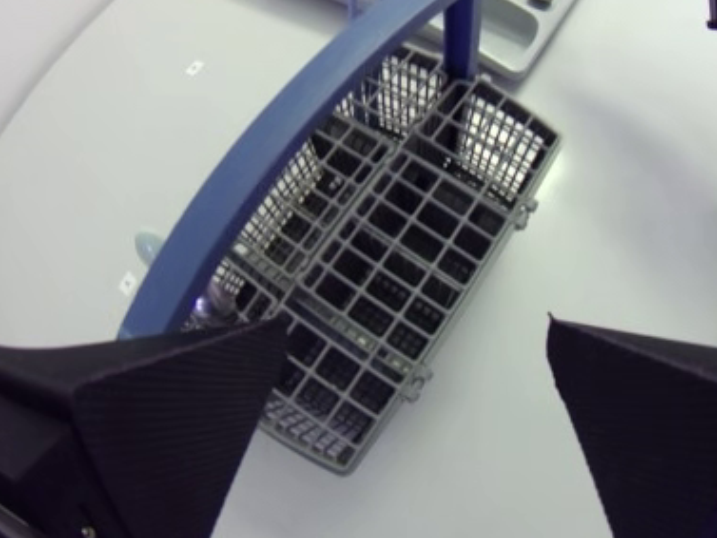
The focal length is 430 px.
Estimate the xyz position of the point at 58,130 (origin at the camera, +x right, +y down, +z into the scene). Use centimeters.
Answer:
(-37.7, -15.2, 41.6)

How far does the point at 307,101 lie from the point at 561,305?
0.875 ft

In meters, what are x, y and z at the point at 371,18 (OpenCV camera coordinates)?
(0.002, -0.084, 0.128)

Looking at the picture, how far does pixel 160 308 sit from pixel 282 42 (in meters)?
0.376

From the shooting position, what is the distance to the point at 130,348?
0.064 meters

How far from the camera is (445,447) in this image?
0.966 feet

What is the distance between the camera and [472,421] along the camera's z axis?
296 mm

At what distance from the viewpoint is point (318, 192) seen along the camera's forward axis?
8.76 inches

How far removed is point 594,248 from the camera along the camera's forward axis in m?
0.315

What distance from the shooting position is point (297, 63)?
0.392 meters

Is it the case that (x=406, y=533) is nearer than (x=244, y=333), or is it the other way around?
(x=244, y=333)

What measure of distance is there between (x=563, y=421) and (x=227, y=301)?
25.1cm

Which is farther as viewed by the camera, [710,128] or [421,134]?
[710,128]

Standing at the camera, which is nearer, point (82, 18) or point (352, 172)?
point (352, 172)

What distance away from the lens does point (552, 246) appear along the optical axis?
12.59 inches

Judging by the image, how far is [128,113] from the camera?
405 mm

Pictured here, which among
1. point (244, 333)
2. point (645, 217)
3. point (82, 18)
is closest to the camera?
point (244, 333)

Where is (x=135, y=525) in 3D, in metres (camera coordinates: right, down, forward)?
(-0.035, 0.040, 0.051)

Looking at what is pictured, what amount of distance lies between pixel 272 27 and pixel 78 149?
0.260m

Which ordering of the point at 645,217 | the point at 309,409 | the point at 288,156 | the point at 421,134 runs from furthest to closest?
the point at 645,217 → the point at 421,134 → the point at 309,409 → the point at 288,156

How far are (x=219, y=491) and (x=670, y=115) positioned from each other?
473mm

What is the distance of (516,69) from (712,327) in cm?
29.3

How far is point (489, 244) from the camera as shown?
0.685 ft
